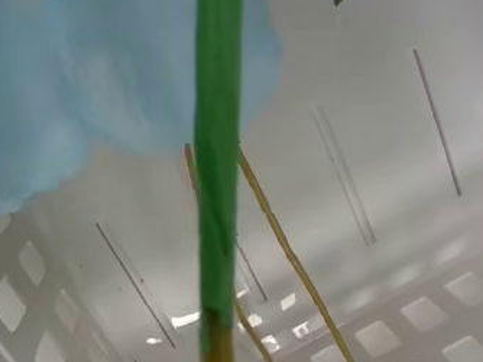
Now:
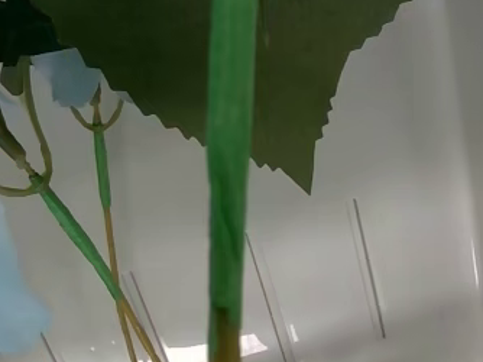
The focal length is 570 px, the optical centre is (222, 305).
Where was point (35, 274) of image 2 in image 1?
[101, 185]
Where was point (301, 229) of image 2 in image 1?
[364, 91]
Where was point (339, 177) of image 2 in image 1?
[396, 27]
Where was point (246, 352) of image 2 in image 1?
[324, 236]
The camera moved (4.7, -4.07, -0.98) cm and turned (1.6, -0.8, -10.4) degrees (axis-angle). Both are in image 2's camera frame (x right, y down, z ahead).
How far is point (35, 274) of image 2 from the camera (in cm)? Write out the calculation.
Match in image 1: (101, 185)
Lens distortion: small
Without the rotation = (101, 185) rotated by (-1.6, 0.8, 10.4) degrees = (132, 183)
Shift in x = 132 − 35 = 97 px
Pixels from centre = 132 − 222 = -90 px
Depth = (focal length × move right − pixels from centre × move ahead) / shift = (570 × 4.7 − (-90) × (-0.98)) / 97 = (2679 − 88.2) / 97 = 2590.8 / 97 = 26.7 cm
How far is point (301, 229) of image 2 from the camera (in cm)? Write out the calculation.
Match in image 1: (364, 91)
Lens distortion: small
Without the rotation = (364, 91) rotated by (-1.6, 0.8, 10.4) degrees = (406, 138)
Shift in x = 406 − 301 = 105 px
Pixels from centre = 406 − 222 = 184 px
Depth = (focal length × move right − pixels from centre × move ahead) / shift = (570 × 4.7 − 184 × (-0.98)) / 105 = (2679 − (-180.32)) / 105 = 2859.32 / 105 = 27.2 cm
